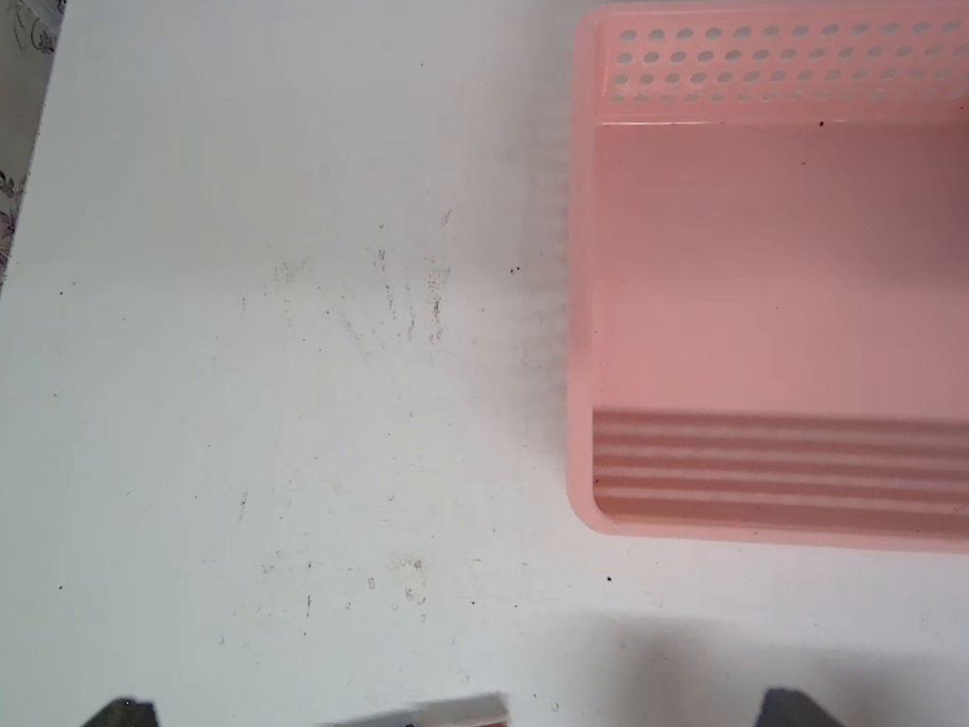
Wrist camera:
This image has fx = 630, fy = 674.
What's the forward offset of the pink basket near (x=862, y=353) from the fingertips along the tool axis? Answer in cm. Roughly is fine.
Around 25 centimeters forward.
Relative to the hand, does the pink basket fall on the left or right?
Easy: right.
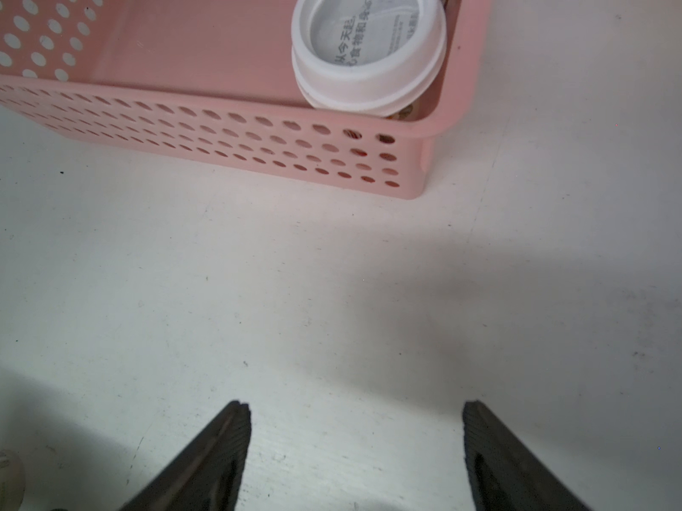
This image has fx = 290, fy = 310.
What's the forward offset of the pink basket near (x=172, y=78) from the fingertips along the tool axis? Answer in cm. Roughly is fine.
Around 22 centimeters forward.
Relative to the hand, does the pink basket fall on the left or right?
Easy: left.
